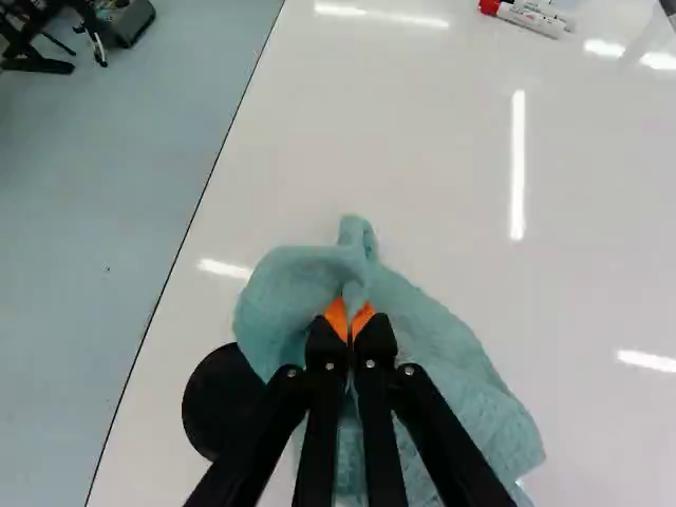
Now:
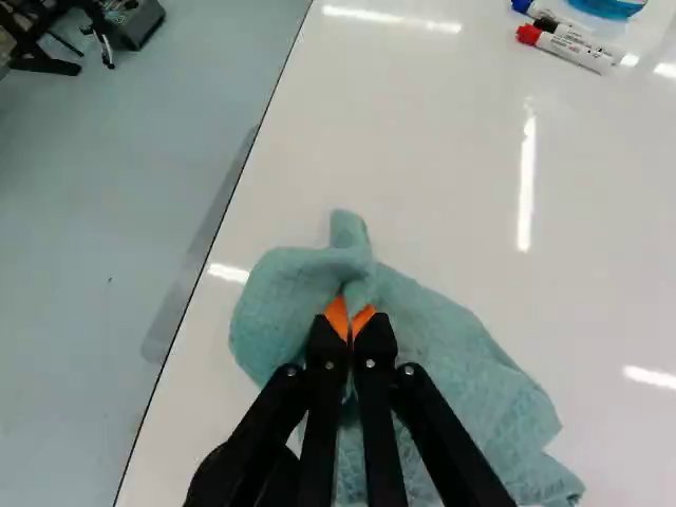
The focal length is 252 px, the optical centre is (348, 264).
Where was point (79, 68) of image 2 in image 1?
[72, 66]
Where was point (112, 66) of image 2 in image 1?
[105, 63]
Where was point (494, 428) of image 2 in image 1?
[445, 315]
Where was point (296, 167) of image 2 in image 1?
[277, 122]
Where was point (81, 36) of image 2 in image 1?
[73, 35]
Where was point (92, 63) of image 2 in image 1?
[85, 62]
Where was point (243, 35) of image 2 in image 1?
[233, 31]
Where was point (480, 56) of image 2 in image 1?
[445, 25]
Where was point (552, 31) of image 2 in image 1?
[512, 2]
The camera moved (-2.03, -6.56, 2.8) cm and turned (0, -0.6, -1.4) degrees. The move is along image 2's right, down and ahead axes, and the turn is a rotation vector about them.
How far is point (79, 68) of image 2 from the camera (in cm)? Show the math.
Same point in image 1: (72, 66)
Lens distortion: too large to triangulate
Depth by eye ≈ 140.9 cm
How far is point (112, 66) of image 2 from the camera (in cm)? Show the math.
Same point in image 1: (105, 63)
Lens distortion: too large to triangulate
Depth by eye ≈ 140.5 cm
